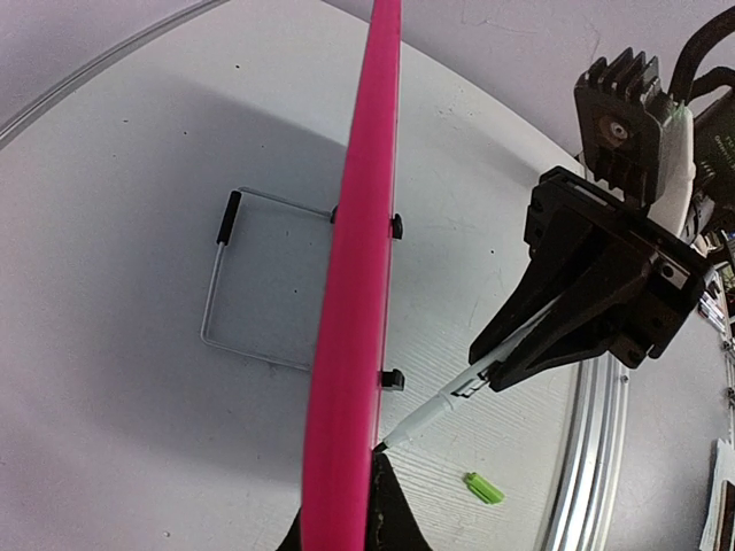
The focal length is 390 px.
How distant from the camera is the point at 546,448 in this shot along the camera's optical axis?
35.2cm

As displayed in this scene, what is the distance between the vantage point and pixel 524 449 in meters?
0.344

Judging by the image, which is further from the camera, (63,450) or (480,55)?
(480,55)

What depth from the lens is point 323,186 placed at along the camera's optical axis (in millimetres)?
406

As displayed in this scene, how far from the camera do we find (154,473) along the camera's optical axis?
0.765 feet

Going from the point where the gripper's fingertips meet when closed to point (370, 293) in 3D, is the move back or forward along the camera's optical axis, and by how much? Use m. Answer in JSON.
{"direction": "back", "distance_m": 0.039}

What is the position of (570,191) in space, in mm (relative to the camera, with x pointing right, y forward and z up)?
(104, 170, 38)

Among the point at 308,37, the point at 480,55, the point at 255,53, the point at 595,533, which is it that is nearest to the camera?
the point at 595,533

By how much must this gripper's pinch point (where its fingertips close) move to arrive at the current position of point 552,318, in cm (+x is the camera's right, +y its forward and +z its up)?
(7.8, 4.9, 3.2)

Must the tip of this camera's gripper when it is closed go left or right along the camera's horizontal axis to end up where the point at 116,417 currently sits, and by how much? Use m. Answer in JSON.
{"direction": "left", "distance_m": 0.181}

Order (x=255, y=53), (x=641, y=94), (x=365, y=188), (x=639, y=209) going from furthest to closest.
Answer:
(x=255, y=53)
(x=639, y=209)
(x=641, y=94)
(x=365, y=188)

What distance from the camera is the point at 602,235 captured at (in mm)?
153

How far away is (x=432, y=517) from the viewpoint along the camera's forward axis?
0.285 meters

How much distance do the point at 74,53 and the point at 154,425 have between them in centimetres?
46.4

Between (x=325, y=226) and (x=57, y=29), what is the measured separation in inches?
16.48

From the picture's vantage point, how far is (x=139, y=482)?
226 millimetres

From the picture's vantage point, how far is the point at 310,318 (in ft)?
1.095

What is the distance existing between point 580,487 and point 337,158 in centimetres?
46.1

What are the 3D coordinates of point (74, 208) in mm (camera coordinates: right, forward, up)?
(-265, 297, 56)

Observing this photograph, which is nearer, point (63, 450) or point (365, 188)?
point (365, 188)

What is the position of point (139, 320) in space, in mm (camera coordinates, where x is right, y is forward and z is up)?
(-175, 280, -42)

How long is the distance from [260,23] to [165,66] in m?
0.187

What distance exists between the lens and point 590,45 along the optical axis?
20.42 inches

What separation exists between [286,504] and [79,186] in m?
0.340

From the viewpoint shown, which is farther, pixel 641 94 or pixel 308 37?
pixel 308 37

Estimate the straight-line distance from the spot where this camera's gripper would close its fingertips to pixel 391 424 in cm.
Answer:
23.5

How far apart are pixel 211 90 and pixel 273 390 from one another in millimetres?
355
